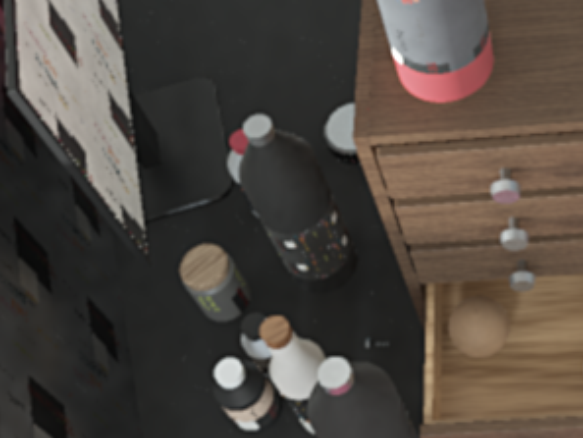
1. Can you see whether the surface at 165,124 or the surface at 322,213 is farther from the camera?
A: the surface at 165,124 B: the surface at 322,213
A
2. Please tell me the depth of the bottle at 246,395 as seen from the camera.
A: 0.41 metres B: 1.29 metres C: 0.60 metres D: 0.88 metres
B
3. Tell me how far into the scene the surface at 148,101 sits, measured from the camera.
A: 0.98 metres B: 4.79 metres C: 2.82 metres D: 1.66 metres
D
4. How far is the surface at 560,158 from me, looking through this camera?
A: 0.62 metres B: 0.96 metres
B
5. Report the point-to-point distance between the bottle at 246,395 and the surface at 175,89.
A: 0.55 metres B: 1.05 metres
A
6. So how far away from us is the surface at 483,325 in this picture?
A: 0.75 metres B: 1.18 metres C: 1.84 metres
B
7. Please tell me the depth of the surface at 175,89 as seen from the camera.
A: 0.35 metres B: 0.16 metres C: 1.66 metres D: 0.77 metres
C
8. In this photo, does the surface at 448,397 lie less than 0.7 metres from the point the shot was taken from?
A: Yes B: No
B
